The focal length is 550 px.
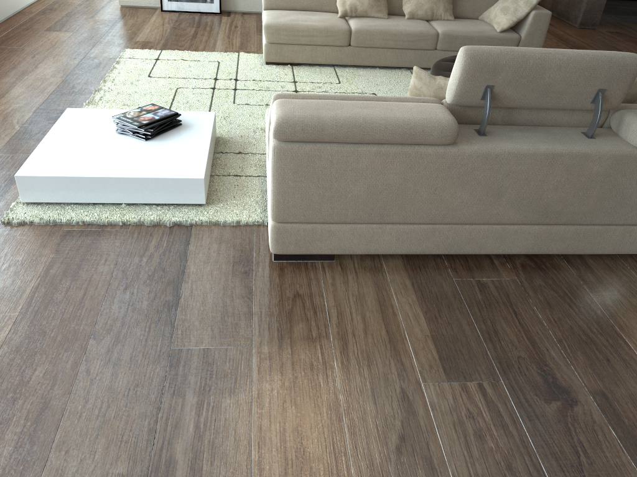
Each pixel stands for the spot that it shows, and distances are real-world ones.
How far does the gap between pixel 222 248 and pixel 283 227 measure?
1.18ft

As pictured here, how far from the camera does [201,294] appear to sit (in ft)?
7.55

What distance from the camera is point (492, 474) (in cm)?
169

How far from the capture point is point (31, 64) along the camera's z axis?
4592 mm

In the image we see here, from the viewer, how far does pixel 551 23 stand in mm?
7343

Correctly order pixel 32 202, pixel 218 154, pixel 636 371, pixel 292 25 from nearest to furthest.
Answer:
1. pixel 636 371
2. pixel 32 202
3. pixel 218 154
4. pixel 292 25

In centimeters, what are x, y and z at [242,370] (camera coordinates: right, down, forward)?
(-27, 47, 197)

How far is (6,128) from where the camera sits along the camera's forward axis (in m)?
3.53

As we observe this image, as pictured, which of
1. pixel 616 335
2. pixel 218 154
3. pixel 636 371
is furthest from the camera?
pixel 218 154

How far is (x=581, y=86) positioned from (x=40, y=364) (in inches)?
94.4

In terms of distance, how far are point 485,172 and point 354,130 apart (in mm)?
606

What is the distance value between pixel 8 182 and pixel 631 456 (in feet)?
10.1

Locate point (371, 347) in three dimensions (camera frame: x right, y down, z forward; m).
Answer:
(0.20, 0.42, 2.10)

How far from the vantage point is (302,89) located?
446cm

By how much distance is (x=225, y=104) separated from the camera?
160 inches

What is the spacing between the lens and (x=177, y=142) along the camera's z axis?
3.08 meters

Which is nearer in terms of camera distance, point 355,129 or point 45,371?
point 45,371

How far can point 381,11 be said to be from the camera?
510 centimetres

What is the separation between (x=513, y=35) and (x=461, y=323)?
3713 millimetres

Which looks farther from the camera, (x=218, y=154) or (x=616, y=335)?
(x=218, y=154)

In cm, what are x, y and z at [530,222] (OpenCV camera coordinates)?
(97, -7, 251)

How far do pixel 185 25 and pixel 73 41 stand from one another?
1267mm

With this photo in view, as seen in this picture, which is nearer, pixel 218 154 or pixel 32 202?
pixel 32 202
